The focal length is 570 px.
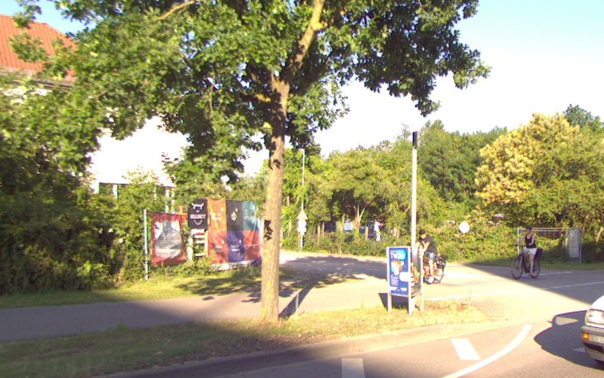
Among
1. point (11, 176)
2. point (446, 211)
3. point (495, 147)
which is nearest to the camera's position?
point (11, 176)

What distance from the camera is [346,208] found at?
4133 cm

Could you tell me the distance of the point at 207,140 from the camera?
27.0 ft

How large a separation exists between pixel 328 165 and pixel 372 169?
29.9ft

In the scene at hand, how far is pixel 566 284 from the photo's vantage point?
54.2 ft

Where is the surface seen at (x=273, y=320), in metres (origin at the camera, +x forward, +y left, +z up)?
(8.32, 0.40, -1.84)

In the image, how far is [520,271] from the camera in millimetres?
21427

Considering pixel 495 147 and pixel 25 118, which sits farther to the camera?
pixel 495 147

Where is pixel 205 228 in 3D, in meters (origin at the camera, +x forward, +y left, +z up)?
(20.17, 3.29, -1.31)

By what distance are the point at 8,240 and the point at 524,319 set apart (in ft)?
37.4

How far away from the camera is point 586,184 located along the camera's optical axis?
107 feet

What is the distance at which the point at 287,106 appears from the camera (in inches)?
344

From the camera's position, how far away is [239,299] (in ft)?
40.2

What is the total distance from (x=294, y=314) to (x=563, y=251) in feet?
87.4

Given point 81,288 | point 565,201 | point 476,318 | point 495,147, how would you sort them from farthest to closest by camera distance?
point 495,147, point 565,201, point 81,288, point 476,318

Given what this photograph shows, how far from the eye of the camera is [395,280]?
10.6 m

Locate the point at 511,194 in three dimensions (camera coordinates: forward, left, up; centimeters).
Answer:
(3302, -1239, -31)

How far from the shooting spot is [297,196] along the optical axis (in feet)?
144

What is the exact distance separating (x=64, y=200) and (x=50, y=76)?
8.62 m

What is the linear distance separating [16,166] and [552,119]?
30.1 meters

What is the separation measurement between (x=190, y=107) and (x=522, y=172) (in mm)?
28560

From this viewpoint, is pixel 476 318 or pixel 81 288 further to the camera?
pixel 81 288

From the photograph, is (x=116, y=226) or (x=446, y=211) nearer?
(x=116, y=226)
